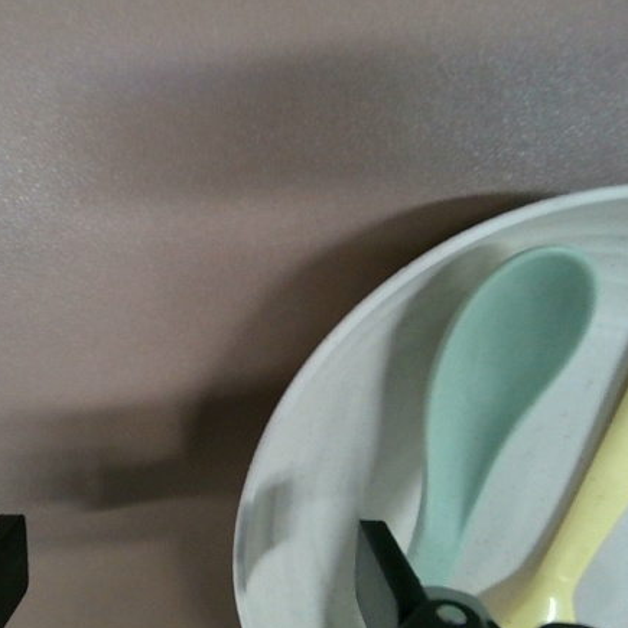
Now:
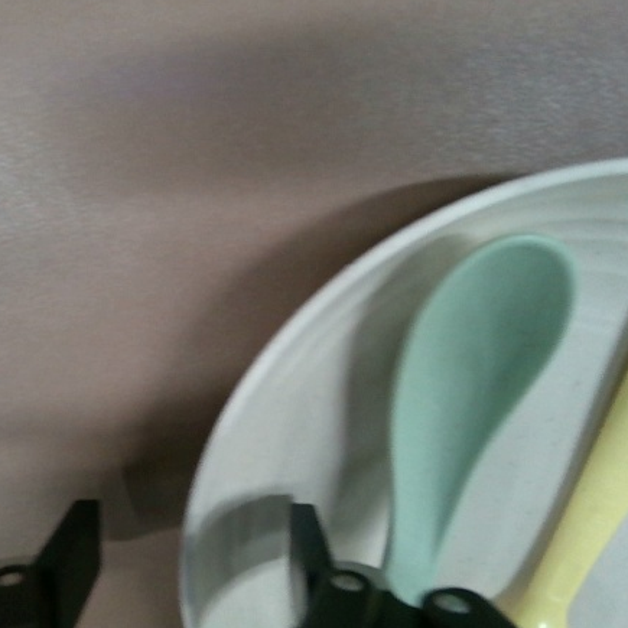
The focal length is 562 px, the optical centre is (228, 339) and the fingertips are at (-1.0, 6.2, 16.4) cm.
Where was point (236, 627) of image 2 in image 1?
[273, 584]
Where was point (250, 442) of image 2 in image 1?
[296, 424]
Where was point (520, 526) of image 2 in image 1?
[534, 511]
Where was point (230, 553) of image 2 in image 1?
[272, 521]
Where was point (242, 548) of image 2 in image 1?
[282, 522]
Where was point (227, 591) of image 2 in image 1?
[268, 553]
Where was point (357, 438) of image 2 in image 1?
[390, 425]
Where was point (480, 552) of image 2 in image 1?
[497, 534]
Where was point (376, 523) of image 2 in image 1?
[404, 503]
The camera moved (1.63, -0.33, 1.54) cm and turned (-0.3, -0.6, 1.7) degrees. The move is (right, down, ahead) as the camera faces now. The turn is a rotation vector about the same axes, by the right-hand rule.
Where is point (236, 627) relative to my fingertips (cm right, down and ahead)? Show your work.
Match in image 1: (273, 584)
Lens distortion: small
Without the rotation = (273, 584) rotated by (0.3, 0.6, -1.7) degrees = (286, 579)
Shift in x = 286 − 236 = 50 px
Pixels from centre = 286 − 228 = 58 px
Depth = (focal length × move right − pixels from centre × move ahead) / shift = (562 × 1.63 − 58 × 1.54) / 50 = (916.06 − 89.32) / 50 = 826.74 / 50 = 16.5 cm
Right of the camera = (x − centre x) × depth / focal length = (236 − 228) × 16.5 / 562 = 0.2 cm
Down from the camera = (y − centre y) × depth / focal length = (627 − 339) × 16.5 / 562 = 8.5 cm
Offset = (right, down, depth) − fingertips = (0.2, 8.5, 16.5) − (-1.0, 6.2, 16.4) = (1.2, 2.3, 0.1) cm
If I closed now, would that point be between the fingertips? no
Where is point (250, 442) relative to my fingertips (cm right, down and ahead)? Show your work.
Match in image 1: (296, 424)
Lens distortion: small
Without the rotation = (296, 424) rotated by (0.3, 0.6, -1.7) degrees = (304, 419)
Shift in x = 304 − 250 = 54 px
Pixels from centre = 304 − 228 = 76 px
Depth = (focal length × move right − pixels from centre × move ahead) / shift = (562 × 1.63 − 76 × 1.54) / 54 = (916.06 − 117.04) / 54 = 799.02 / 54 = 14.8 cm
Right of the camera = (x − centre x) × depth / focal length = (250 − 228) × 14.8 / 562 = 0.6 cm
Down from the camera = (y − centre y) × depth / focal length = (442 − 339) × 14.8 / 562 = 2.7 cm
Offset = (right, down, depth) − fingertips = (0.6, 2.7, 14.8) − (-1.0, 6.2, 16.4) = (1.6, -3.5, -1.6) cm
If I closed now, would that point be between the fingertips? no
